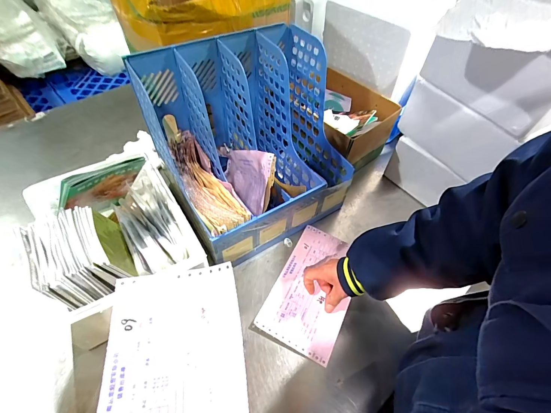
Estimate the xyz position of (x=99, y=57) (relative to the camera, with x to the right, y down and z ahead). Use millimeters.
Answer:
(-1016, -861, 1657)

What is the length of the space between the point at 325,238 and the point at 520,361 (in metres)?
0.47

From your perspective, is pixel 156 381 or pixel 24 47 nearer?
pixel 156 381

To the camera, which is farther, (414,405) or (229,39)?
(229,39)

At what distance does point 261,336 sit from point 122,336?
0.25 m

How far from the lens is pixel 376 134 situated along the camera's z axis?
685mm

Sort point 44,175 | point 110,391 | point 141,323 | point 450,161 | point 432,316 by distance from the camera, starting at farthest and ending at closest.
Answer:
point 44,175 > point 450,161 > point 432,316 > point 141,323 > point 110,391

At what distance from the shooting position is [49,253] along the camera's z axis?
37.9 centimetres

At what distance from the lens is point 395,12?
590 millimetres

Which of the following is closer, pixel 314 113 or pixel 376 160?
pixel 314 113

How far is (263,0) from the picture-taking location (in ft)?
1.69

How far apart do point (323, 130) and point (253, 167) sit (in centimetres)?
17.7

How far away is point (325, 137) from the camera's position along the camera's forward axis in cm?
62.0

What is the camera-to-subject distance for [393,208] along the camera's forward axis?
2.255ft

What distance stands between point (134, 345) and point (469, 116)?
62.0cm

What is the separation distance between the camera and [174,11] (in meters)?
0.46

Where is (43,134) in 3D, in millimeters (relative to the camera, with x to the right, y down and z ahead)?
(-586, -182, 726)

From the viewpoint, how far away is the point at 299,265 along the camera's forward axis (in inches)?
22.85

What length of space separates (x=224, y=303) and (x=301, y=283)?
25.3 cm

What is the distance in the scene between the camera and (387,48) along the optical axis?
2.095ft

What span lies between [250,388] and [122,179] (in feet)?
1.32

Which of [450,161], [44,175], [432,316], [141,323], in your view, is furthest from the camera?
[44,175]

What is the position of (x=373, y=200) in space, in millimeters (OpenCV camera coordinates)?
(240, -15, 702)
